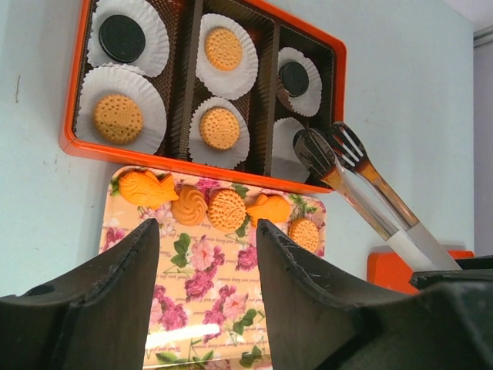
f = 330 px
After an up-down flip of the picture, where would the round golden cookie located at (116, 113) sit relative to the white paper cup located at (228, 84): right or left?
Left

Suppose the robot is aiming for the white paper cup but is positioned above the round golden cookie by mistake. To fix this, should it move right or left?
Right

